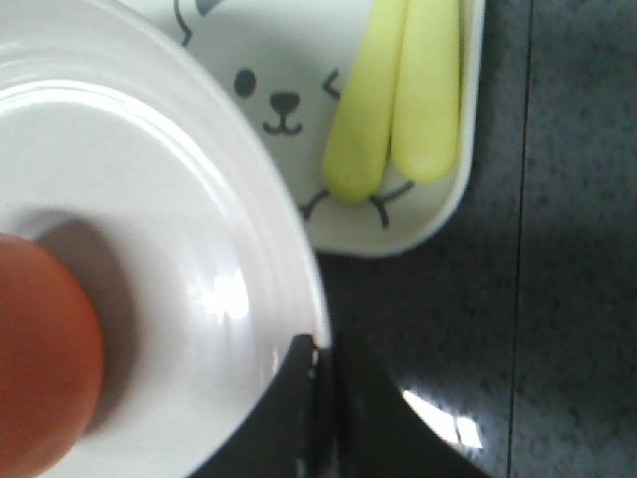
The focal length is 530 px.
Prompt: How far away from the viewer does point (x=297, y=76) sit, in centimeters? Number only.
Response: 20.3

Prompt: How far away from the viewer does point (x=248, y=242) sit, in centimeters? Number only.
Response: 13.5

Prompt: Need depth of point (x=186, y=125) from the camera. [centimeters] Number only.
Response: 13.4

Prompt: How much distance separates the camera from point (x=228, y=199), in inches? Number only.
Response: 5.3

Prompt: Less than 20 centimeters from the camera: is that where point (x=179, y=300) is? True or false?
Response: true

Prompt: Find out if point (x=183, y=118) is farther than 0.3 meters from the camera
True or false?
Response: false

